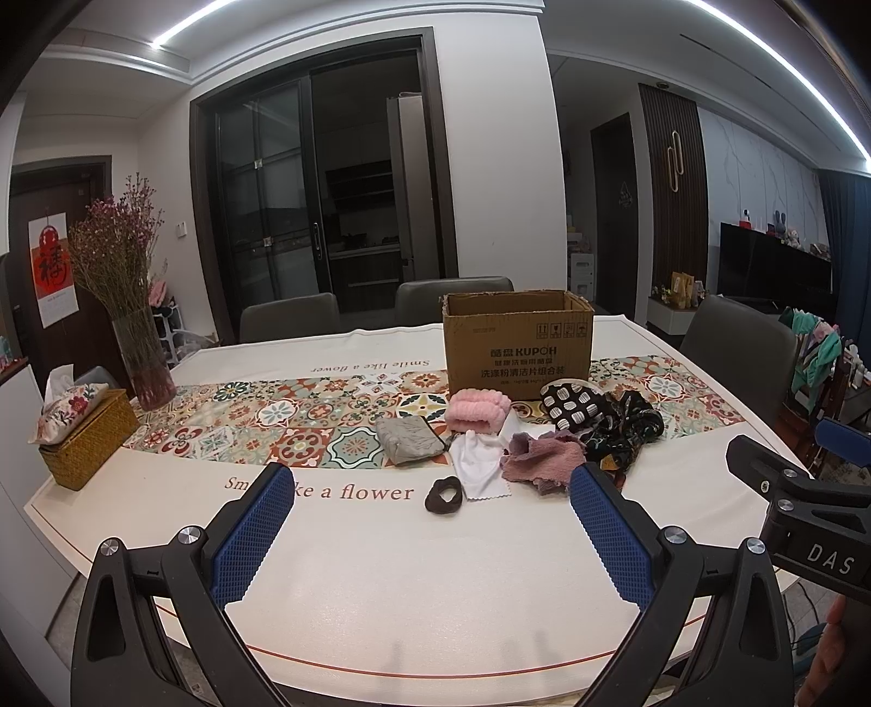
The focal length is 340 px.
* **farther from lens, the mauve towel located at column 545, row 462 or the pink rolled towel located at column 477, row 410:** The pink rolled towel.
* **farther from lens, the grey cloth located at column 409, row 438 or the black scrunchie:** The grey cloth.
* **farther from lens, the open cardboard box or the table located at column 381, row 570:** The open cardboard box.
* **longest side of the pink rolled towel located at column 477, row 410:** 3 inches.
* **the white cloth located at column 478, row 467 distance from viewpoint:** 16 inches.
* **the dark patterned scarf distance to camera:** 15 inches.
